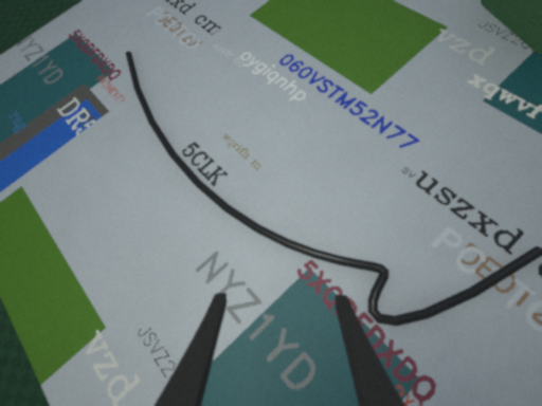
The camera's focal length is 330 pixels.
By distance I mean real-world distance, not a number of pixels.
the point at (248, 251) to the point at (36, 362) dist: 7 inches
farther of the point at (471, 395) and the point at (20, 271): the point at (20, 271)
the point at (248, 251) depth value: 10 inches
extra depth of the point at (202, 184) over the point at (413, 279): 2 inches
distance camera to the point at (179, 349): 9 inches
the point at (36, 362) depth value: 9 inches
